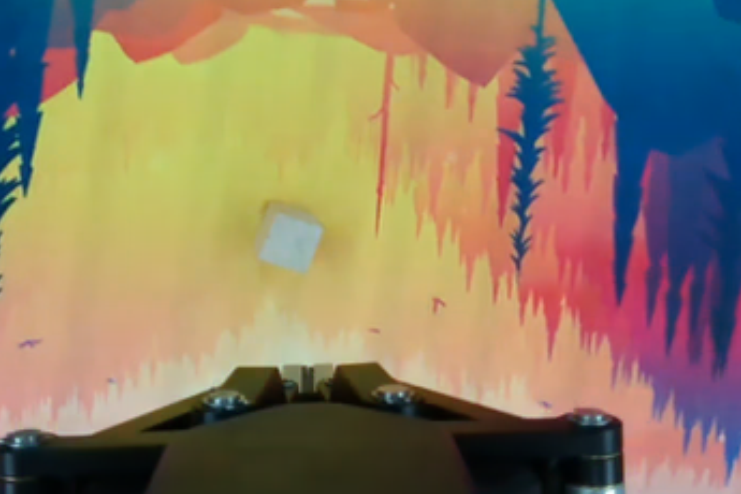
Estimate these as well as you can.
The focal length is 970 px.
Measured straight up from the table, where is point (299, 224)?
1.8 centimetres
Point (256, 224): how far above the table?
0.0 centimetres
